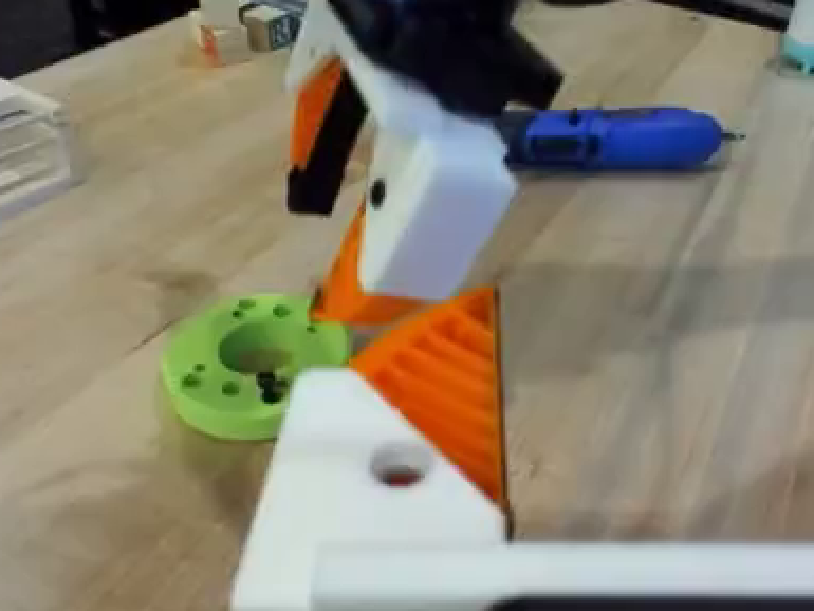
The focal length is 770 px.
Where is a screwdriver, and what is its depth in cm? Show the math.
Location: (609, 140)
Opposite edges: (618, 108), (618, 170)
Size in the image = 170 - 108 = 62 px
Actual size: about 4.5 cm
Depth = focal length * actual size / size in the image = 770 * 4.5 / 62 = 55.9 cm
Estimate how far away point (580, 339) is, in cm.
42.9
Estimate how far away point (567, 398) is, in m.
0.393
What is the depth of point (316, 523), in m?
0.122
